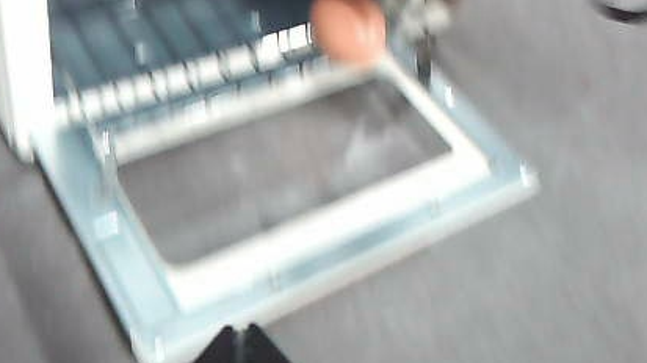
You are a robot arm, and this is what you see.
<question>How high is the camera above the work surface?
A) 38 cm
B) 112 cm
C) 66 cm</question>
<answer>A</answer>
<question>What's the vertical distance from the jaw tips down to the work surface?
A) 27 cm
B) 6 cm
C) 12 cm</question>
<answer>A</answer>
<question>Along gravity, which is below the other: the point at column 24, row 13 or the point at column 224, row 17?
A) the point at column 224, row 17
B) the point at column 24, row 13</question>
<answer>A</answer>
